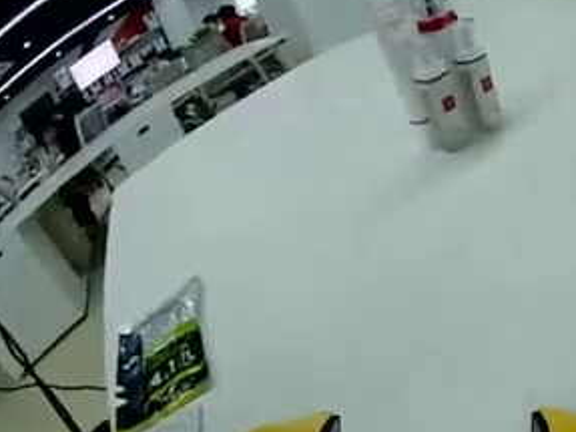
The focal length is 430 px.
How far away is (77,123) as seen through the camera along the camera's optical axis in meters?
3.198

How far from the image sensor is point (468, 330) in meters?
0.232

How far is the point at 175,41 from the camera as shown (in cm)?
578.6

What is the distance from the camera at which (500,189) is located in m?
0.318

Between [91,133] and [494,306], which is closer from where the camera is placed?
[494,306]

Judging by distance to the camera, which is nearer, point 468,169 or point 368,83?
point 468,169

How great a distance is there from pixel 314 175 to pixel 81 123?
3348mm

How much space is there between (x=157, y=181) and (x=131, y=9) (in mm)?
6012

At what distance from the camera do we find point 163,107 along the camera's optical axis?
228.3cm

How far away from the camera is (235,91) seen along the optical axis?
12.925 ft

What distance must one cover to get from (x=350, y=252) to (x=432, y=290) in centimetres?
9.6

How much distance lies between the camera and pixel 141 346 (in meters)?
0.405

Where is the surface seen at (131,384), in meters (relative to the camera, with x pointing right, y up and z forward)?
(-0.160, -0.153, 0.367)

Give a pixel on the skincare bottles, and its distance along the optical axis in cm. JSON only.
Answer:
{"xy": [442, 81], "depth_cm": 36.8}

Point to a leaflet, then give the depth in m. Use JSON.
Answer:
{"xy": [165, 354], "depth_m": 0.374}

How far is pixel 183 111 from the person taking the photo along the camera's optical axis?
480.2cm

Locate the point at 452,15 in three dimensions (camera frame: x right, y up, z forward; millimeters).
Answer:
(155, 208, 376)

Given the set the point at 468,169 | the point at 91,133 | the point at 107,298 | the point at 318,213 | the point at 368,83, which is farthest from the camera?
the point at 91,133

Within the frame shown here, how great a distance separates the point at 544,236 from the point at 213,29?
15.368 feet
